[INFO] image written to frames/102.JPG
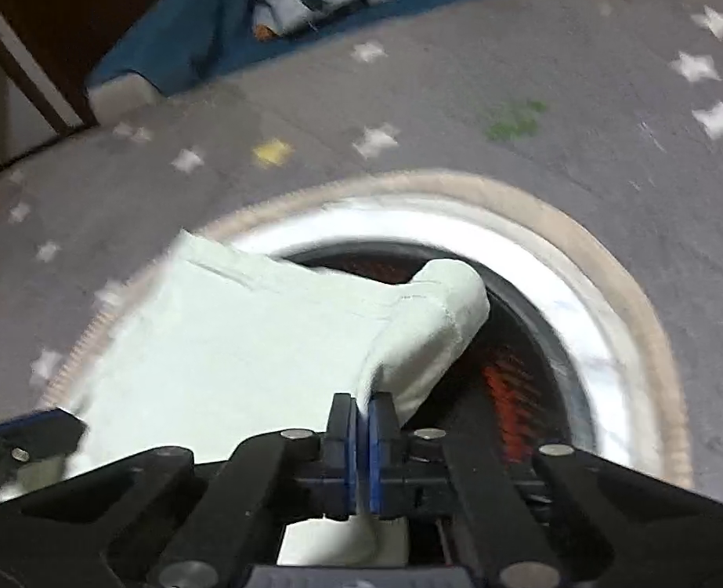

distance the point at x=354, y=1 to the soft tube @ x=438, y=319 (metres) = 1.32
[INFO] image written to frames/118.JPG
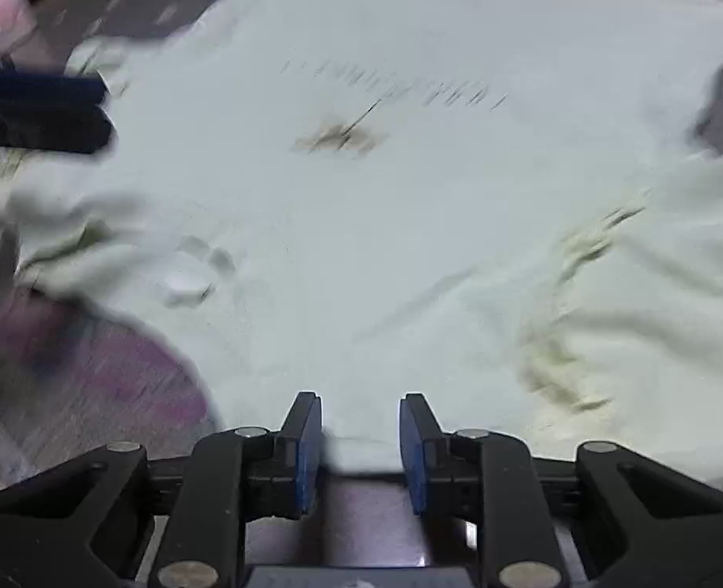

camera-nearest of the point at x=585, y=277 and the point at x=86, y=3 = point at x=585, y=277
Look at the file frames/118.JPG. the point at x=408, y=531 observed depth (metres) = 0.17
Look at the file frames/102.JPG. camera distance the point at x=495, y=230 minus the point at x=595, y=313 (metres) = 0.04
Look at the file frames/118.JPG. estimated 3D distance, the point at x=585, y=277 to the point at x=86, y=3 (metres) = 0.63
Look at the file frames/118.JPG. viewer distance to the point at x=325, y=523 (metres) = 0.17
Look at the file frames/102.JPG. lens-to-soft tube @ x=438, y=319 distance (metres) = 0.18
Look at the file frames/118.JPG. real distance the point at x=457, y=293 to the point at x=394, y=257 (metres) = 0.03
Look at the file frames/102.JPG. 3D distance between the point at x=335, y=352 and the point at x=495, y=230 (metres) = 0.08
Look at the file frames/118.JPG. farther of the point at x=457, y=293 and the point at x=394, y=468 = point at x=457, y=293
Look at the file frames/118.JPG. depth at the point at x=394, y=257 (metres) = 0.23
